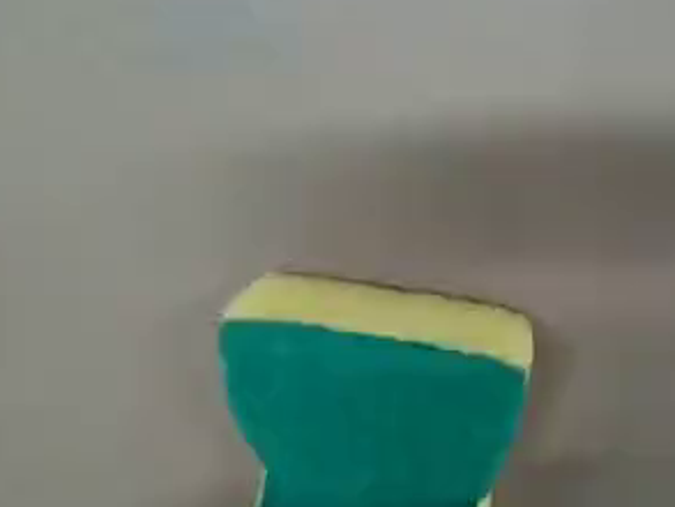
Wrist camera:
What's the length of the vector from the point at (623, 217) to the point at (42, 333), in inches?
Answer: 5.8 inches
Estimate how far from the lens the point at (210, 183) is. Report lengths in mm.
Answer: 220 millimetres
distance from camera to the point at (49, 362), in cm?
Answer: 24.4 centimetres
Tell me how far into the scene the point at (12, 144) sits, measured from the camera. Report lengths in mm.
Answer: 228 millimetres
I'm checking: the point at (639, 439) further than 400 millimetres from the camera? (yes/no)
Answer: no
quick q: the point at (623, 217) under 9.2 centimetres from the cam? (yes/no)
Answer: no
